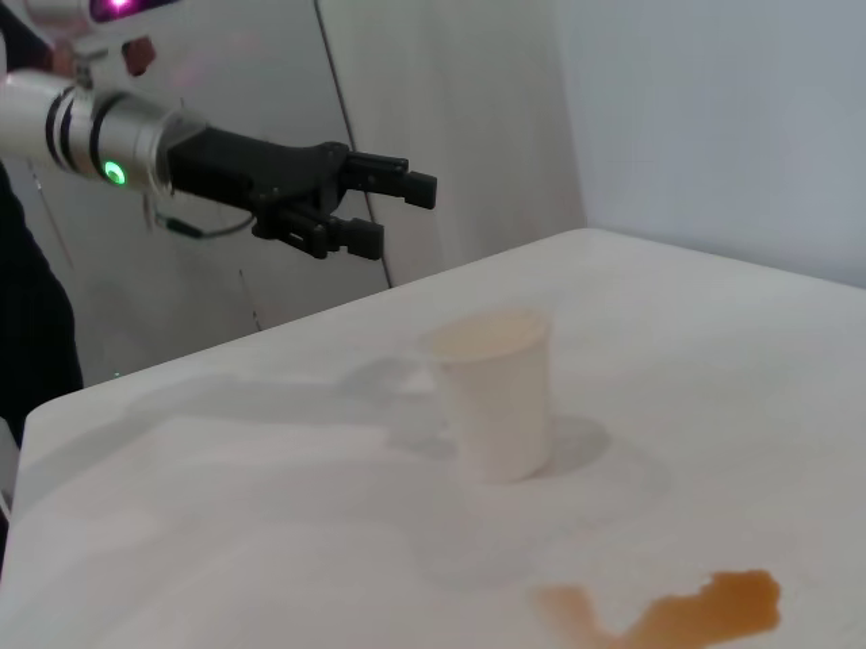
The cup located at (495, 396): how wide? Tell me briefly.
Answer:
Looks like 2.3 in.
Looking at this picture, how long is the cup located at (495, 396)? Answer in a sentence.
Answer:
It comes to about 3.7 in.
Tell me how far into the scene the cup located at (495, 396) sits, measured from the camera. Answer in a sentence.
Answer:
Its depth is about 16.5 in.
